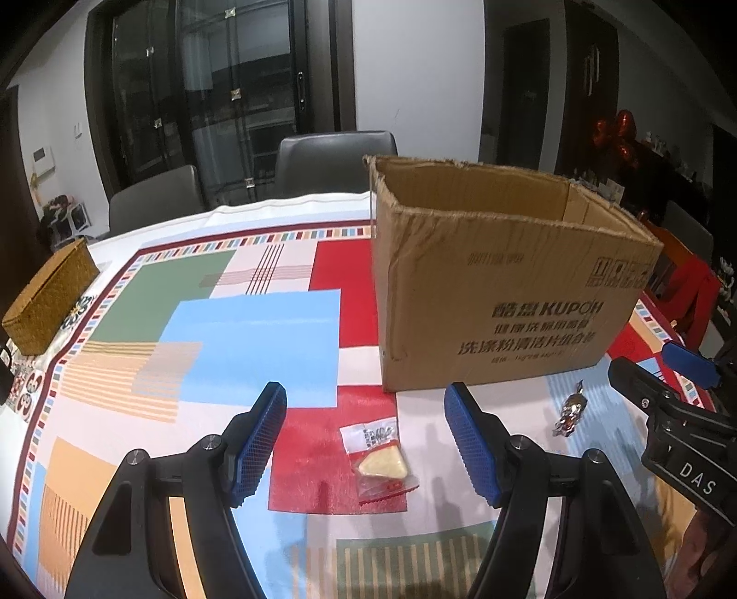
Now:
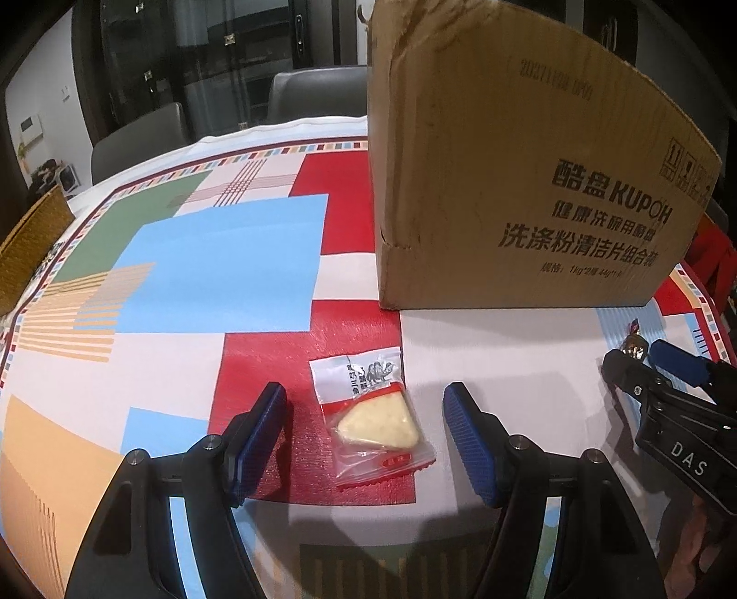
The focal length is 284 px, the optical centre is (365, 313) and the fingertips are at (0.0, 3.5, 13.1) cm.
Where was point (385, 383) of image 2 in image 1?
[387, 440]
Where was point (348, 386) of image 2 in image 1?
[364, 442]
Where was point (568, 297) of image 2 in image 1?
[518, 373]
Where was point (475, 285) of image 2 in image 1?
[445, 375]
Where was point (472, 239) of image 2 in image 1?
[440, 353]
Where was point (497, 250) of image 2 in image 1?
[457, 356]
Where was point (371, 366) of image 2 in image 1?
[378, 429]
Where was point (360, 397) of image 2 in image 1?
[371, 449]
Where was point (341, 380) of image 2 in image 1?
[359, 439]
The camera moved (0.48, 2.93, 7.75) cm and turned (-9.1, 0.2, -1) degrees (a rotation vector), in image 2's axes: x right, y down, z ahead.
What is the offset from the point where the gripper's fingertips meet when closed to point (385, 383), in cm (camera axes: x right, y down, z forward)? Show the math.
Match in image 1: (387, 440)
Lens distortion: small
With the camera's turn undone = (387, 440) rotated by (9.1, -0.2, 1) degrees = (383, 389)
Parallax in y = 389 - 383 = 6 px, too small to triangulate
Estimated depth ≈ 12.3 cm
Right of the camera = (x - centre x) * depth / focal length = (385 - 365) * 12.3 / 284 = 0.9 cm
Down from the camera = (y - centre y) * depth / focal length = (383 - 313) * 12.3 / 284 = 3.0 cm
From the fingertips = (right, down, depth) - fingertips = (0.9, 3.0, 12.3) - (0.0, 3.5, 13.1) = (0.9, -0.5, -0.8) cm
If I closed now, would that point be between the fingertips? yes
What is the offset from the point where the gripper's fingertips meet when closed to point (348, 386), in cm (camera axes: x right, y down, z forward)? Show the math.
Match in image 1: (364, 442)
Lens distortion: small
With the camera's turn undone = (364, 442) rotated by (9.1, -0.2, 1) degrees = (361, 391)
Parallax in x = 361 - 348 = 13 px
Pixels from centre = 361 - 365 = -4 px
Depth = (focal length * move right - pixels from centre * move ahead) / parallax = (284 * 0.48 - (-4) * 7.75) / 13 = (136.32 - (-31)) / 13 = 167.32 / 13 = 12.9 cm
Right of the camera = (x - centre x) * depth / focal length = (348 - 365) * 12.9 / 284 = -0.8 cm
Down from the camera = (y - centre y) * depth / focal length = (386 - 313) * 12.9 / 284 = 3.3 cm
From the fingertips = (right, down, depth) - fingertips = (-0.8, 3.3, 12.9) - (0.0, 3.5, 13.1) = (-0.8, -0.2, -0.2) cm
If I closed now, would that point be between the fingertips? yes
